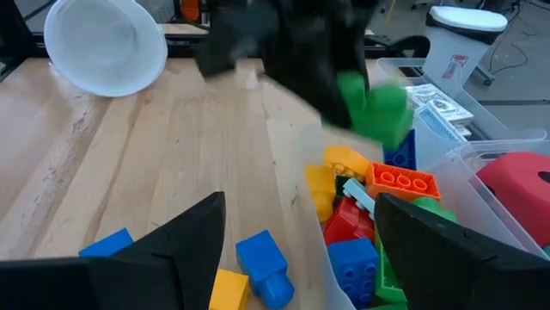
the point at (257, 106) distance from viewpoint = 44.3 centimetres
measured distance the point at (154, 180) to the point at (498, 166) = 35.7 centimetres
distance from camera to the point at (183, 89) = 46.1 centimetres
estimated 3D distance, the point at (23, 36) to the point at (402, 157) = 64.4 centimetres
